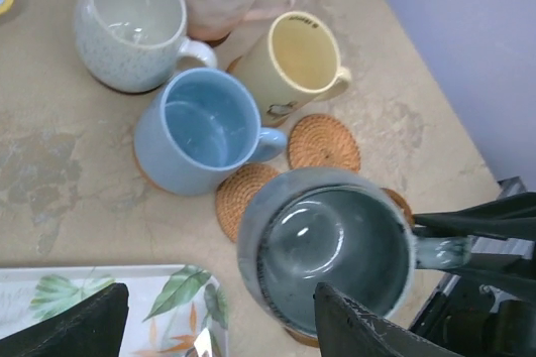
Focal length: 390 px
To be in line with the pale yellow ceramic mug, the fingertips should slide 7cm right.
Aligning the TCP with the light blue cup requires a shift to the left.
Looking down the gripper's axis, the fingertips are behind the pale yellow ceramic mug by 33cm.
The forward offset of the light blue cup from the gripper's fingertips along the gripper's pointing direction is 27cm.
